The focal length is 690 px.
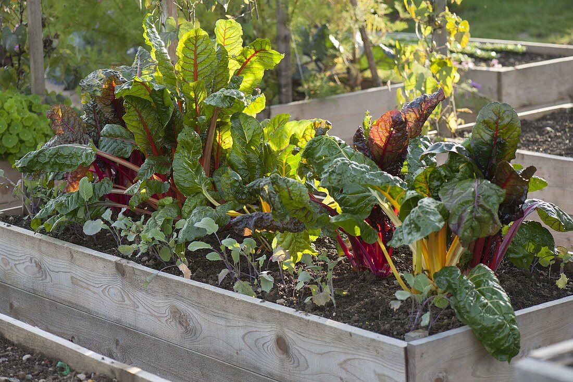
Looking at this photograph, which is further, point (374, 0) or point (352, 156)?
point (374, 0)

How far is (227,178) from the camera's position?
242 centimetres

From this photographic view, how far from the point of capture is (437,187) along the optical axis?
2.06 m

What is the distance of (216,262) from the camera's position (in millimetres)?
2576

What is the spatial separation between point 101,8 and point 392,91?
221 centimetres

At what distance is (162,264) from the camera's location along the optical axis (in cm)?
252

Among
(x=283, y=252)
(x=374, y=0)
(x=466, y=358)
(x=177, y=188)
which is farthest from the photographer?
(x=374, y=0)

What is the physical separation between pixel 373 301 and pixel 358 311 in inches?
2.9

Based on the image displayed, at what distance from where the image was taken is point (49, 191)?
3139 mm

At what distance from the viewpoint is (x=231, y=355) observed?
7.18ft

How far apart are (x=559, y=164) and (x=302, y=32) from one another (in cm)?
290

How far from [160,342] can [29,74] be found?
2.63 m

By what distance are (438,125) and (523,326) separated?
255 centimetres

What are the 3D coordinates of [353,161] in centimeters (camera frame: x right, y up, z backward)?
(20, 9, -207)

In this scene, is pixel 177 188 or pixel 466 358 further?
pixel 177 188

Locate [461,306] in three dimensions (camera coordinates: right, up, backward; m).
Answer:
(0.47, -0.31, -1.83)

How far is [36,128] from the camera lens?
378 centimetres

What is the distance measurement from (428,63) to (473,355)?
258 centimetres

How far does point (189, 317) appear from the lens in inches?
89.8

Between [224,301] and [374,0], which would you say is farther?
[374,0]

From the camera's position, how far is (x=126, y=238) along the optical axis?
2848 mm

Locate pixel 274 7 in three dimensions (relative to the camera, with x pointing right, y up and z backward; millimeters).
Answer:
(-98, 1474, -5508)

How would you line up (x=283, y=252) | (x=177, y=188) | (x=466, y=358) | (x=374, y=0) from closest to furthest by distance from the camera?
(x=466, y=358)
(x=283, y=252)
(x=177, y=188)
(x=374, y=0)
